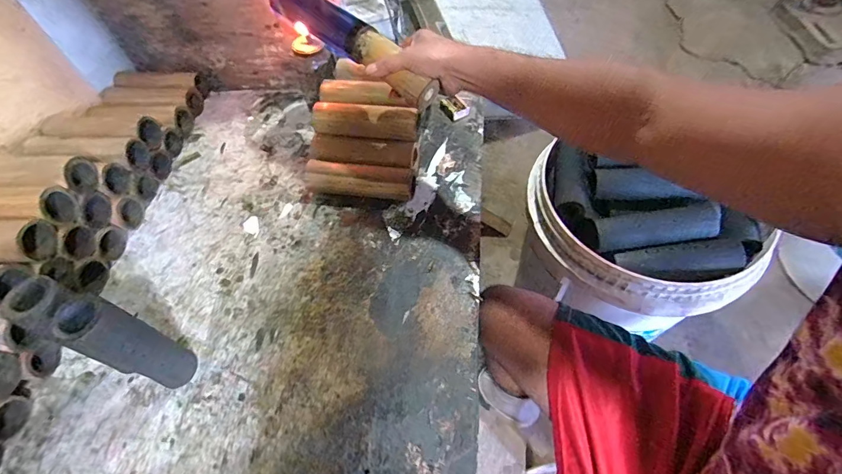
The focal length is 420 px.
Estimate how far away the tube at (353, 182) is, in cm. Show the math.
Edge pixels: (304, 175), (413, 186)
Actual span ≈ 17.7 cm
Span in the image = √((413 − 304)² + (186 − 175)²) = 110 px
Depth = focal length × actual span / span in the image = 420 × 17.7 / 110 = 67.6 cm
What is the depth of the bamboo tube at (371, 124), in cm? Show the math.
Edge pixels: (312, 116), (416, 126)
Actual span ≈ 17.1 cm
Span in the image = √((416 − 312)² + (126 − 116)²) = 104 px
Depth = focal length × actual span / span in the image = 420 × 17.1 / 104 = 69.1 cm
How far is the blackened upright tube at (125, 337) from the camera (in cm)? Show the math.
Edge pixels: (57, 311), (194, 374)
Actual span ≈ 17.3 cm
Span in the image = √((194 − 57)² + (374 − 311)²) = 151 px
Depth = focal length × actual span / span in the image = 420 × 17.3 / 151 = 48.1 cm
